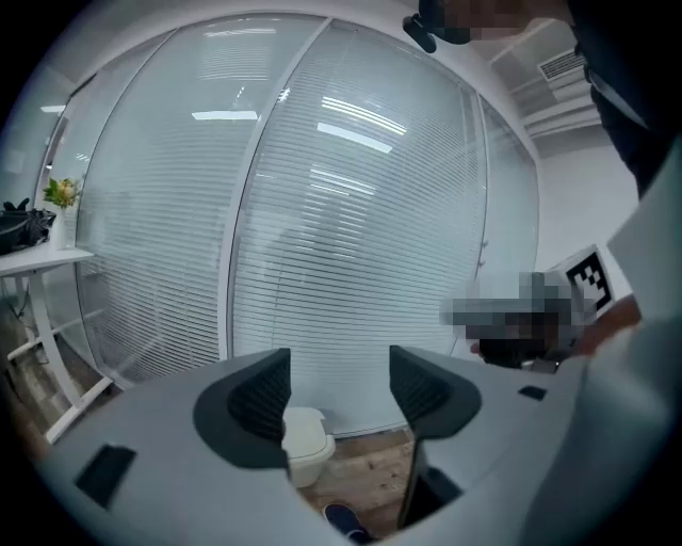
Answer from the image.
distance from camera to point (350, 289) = 51 cm
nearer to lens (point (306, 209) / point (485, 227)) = point (306, 209)
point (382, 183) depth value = 45 cm
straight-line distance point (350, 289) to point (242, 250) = 34 cm
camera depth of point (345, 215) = 45 cm
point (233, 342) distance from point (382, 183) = 69 cm
